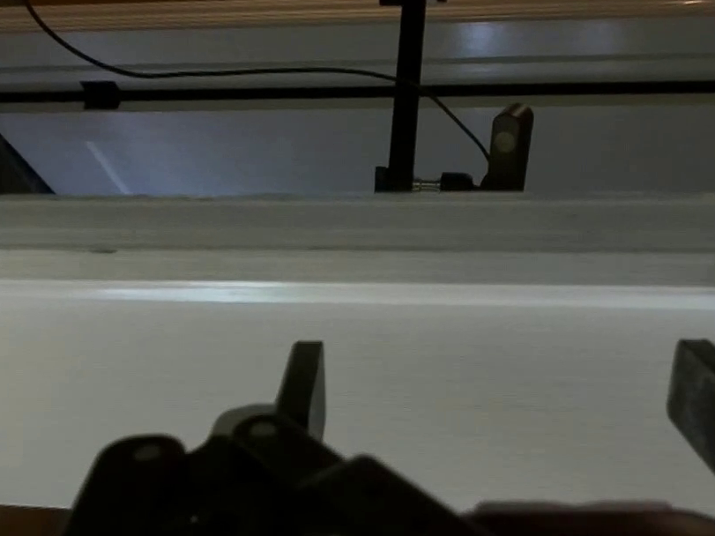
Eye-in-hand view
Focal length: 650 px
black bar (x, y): column 403, row 137
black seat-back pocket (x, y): no black seat-back pocket in view
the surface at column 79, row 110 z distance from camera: 1.58 meters
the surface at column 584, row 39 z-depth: 1.37 meters
